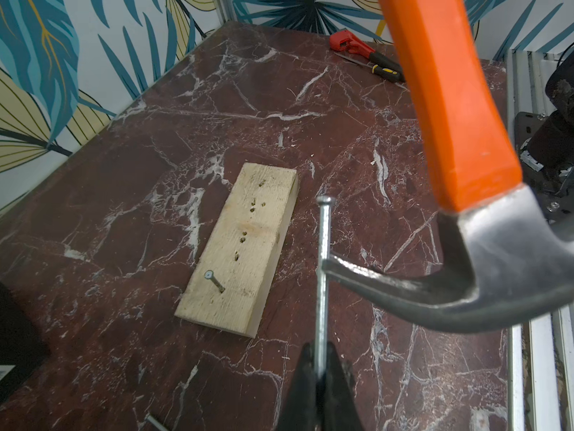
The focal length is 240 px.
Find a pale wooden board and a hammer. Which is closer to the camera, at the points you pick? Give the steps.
Pale wooden board: pixel (267, 186), depth ≈ 32.8 cm
Hammer: pixel (516, 264), depth ≈ 7.3 cm
Compare the depths: 7.3 < 32.8
Answer: hammer
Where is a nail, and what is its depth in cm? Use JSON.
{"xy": [209, 273], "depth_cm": 23.1}
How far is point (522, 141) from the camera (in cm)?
38.7
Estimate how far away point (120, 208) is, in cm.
36.9
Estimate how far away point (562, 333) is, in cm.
25.9
